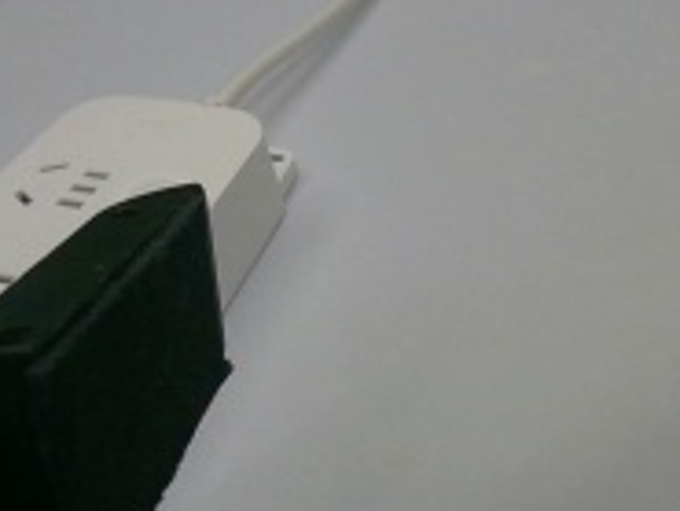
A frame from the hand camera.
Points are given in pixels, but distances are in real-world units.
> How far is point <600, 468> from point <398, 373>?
About 2.3 inches.
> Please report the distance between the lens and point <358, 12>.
About 14.5 inches.
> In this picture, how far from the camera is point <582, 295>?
About 8.7 inches.
